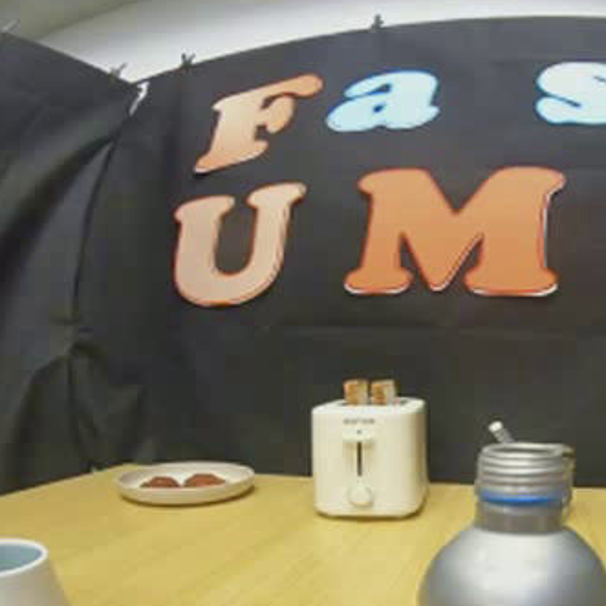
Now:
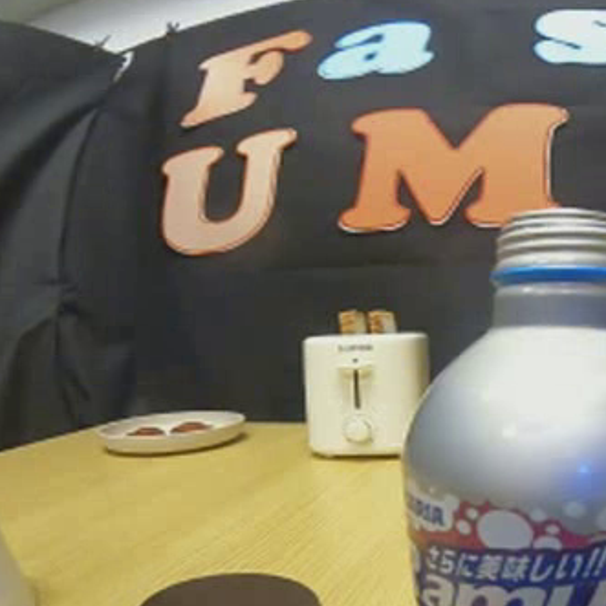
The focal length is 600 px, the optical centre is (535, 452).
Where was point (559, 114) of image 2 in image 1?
[556, 178]
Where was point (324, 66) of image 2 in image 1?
[334, 116]
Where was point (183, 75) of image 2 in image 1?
[197, 115]
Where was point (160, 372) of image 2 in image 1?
[169, 417]
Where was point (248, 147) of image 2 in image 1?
[258, 199]
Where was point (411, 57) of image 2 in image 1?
[417, 111]
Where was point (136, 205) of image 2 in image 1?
[148, 249]
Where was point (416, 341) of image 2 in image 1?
[414, 413]
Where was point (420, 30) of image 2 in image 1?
[427, 81]
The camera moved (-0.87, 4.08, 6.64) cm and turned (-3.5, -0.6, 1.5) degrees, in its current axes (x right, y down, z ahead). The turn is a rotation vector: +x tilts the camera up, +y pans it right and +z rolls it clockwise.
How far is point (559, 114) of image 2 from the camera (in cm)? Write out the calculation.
Match in image 1: (556, 178)
Lens distortion: too large to triangulate
Depth by eye: about 81.5 cm
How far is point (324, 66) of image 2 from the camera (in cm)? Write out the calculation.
Match in image 1: (334, 116)
Lens distortion: too large to triangulate
Depth by eye: about 80.8 cm
